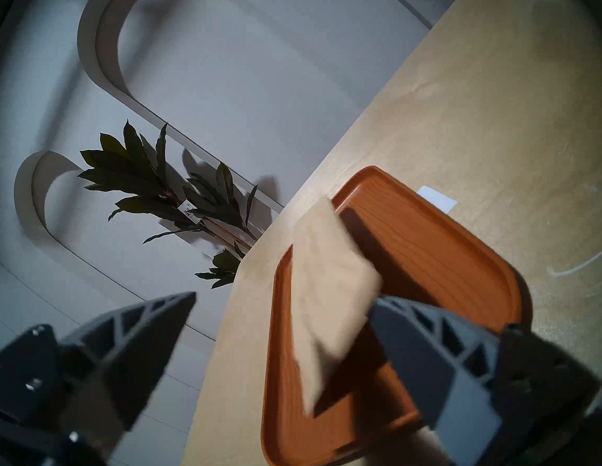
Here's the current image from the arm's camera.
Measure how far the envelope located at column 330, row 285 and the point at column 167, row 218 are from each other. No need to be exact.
1.2 metres

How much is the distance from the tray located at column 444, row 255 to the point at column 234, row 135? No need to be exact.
1.5 metres

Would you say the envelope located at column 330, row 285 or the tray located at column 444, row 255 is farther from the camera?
the envelope

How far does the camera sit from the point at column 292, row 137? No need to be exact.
1.5 metres

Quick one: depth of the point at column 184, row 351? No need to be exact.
1.8 metres

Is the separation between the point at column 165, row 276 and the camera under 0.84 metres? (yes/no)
no

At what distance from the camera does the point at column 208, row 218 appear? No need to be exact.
1.3 metres

